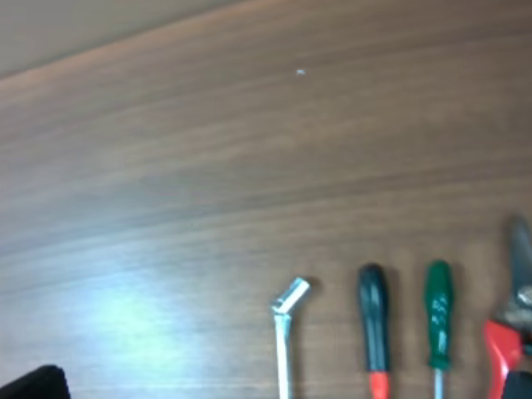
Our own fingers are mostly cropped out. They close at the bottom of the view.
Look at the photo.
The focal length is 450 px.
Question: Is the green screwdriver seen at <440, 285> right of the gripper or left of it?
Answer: Right

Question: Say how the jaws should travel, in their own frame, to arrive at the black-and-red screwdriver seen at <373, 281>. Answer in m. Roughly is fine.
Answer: 0.06 m to the right, 0.10 m down, 0.20 m forward

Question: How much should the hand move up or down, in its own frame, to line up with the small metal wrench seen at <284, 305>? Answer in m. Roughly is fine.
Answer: 0.12 m down

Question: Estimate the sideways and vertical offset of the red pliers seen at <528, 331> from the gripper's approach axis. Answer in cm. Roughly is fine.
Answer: 16 cm to the right, 11 cm down

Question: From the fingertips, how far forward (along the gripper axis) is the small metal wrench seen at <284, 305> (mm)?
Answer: 213 mm

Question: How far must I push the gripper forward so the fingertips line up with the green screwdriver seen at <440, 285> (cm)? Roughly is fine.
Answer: 19 cm

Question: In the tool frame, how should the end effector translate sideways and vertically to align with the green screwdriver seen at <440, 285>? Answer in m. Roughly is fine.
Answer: 0.11 m to the right, 0.09 m down

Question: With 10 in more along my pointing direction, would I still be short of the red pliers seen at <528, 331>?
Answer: No

